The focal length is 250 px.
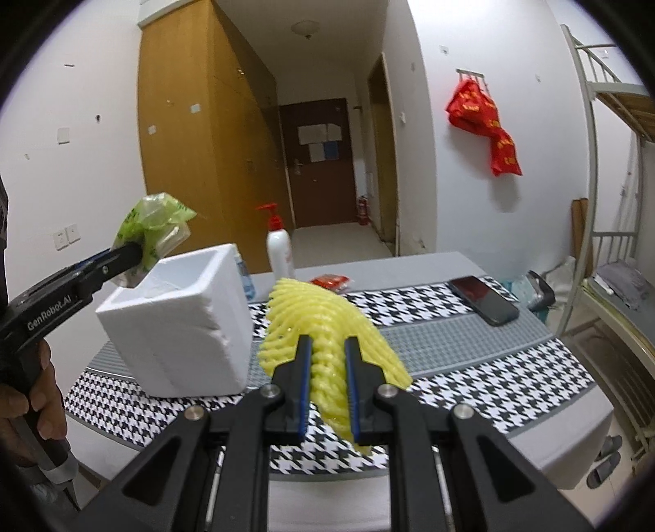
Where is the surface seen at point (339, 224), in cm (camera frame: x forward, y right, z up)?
(401.1, 18.0, 88.6)

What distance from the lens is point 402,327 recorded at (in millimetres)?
397

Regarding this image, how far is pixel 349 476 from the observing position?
192 millimetres

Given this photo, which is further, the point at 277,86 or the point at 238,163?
the point at 277,86

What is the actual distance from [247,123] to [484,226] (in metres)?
2.053

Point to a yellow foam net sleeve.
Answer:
[315, 319]

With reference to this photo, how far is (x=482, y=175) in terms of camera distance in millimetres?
1203

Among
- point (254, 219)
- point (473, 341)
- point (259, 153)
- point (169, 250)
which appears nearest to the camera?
point (169, 250)

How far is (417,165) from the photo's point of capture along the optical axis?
1492 millimetres

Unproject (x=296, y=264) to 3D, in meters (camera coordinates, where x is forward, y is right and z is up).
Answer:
(2.707, -0.341, 0.157)

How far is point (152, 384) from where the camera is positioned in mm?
273

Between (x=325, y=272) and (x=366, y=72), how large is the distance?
2.912m

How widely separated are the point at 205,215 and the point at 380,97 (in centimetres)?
222.4

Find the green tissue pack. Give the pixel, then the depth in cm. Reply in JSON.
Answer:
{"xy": [154, 229], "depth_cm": 14.9}

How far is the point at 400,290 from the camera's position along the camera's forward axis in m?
0.504

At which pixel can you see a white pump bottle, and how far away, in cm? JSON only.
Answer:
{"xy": [281, 249], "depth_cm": 47.0}

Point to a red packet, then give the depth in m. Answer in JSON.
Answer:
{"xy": [331, 281], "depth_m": 0.525}

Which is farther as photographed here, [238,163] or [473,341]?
[238,163]

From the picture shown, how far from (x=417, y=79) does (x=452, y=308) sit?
1470 millimetres

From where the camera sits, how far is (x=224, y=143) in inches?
55.56

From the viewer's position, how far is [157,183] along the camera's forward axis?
1313 mm

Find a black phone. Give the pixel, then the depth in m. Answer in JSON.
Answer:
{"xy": [485, 300], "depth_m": 0.406}

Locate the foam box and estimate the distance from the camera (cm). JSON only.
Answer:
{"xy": [180, 327], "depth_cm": 23.6}
